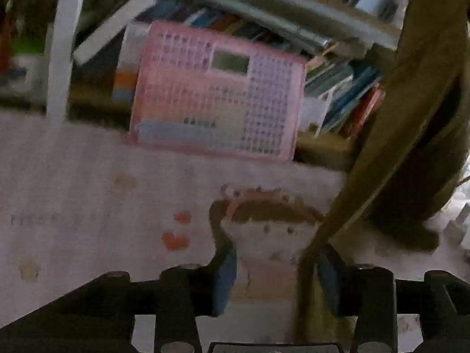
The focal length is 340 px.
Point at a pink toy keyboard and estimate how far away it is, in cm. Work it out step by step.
Position in the image: (217, 95)
Opposite edges: (208, 153), (230, 36)
Size in pixels = √((230 − 208)² + (153 − 36)²) = 119 px
Physical size ≈ 20.8 cm
Depth = focal length × physical size ÷ size in pixels = 340 × 20.8 ÷ 119 = 59.4 cm
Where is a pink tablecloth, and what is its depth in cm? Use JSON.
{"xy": [51, 202], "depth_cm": 33.0}
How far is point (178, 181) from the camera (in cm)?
46.9
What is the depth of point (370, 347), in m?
0.060
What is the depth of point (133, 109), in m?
0.496
